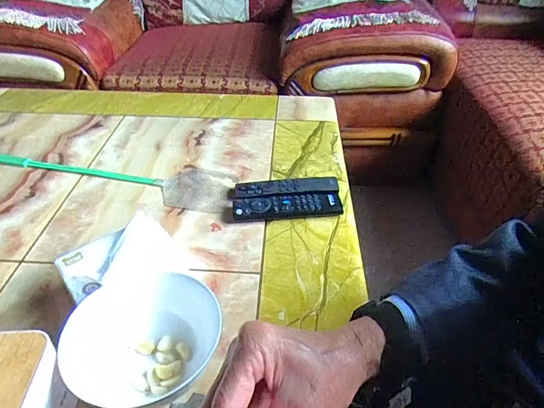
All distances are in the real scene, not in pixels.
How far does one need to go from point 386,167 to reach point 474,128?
0.344m

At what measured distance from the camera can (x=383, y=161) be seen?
53.19 inches

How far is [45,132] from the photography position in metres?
0.774

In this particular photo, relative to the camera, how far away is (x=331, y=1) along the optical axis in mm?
1372

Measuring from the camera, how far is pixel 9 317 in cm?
44.7

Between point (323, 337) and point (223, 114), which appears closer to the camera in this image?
point (323, 337)

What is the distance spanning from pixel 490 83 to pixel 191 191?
996 millimetres

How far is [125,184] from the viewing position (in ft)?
2.085

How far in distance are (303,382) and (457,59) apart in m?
1.279

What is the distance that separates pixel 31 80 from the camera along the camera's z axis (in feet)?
3.937

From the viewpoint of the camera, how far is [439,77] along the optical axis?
48.23 inches

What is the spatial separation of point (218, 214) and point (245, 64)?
0.835 meters

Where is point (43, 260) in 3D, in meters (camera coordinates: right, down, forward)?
(-0.301, 0.075, 0.517)

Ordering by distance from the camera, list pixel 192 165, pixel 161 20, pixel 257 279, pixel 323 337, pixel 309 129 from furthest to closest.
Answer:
pixel 161 20 > pixel 309 129 > pixel 192 165 > pixel 257 279 > pixel 323 337

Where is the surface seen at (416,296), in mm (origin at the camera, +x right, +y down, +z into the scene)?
(116, 74, 312)

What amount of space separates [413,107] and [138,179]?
3.111 ft

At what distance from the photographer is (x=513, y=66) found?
125.6 cm

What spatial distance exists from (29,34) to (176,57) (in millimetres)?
406

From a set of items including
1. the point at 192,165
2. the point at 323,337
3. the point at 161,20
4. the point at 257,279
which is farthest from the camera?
the point at 161,20

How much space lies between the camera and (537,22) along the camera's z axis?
1.617 meters

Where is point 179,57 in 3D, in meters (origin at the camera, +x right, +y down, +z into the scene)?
(-0.299, -0.471, 1.278)

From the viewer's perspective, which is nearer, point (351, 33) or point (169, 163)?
point (169, 163)

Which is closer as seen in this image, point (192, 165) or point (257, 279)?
point (257, 279)
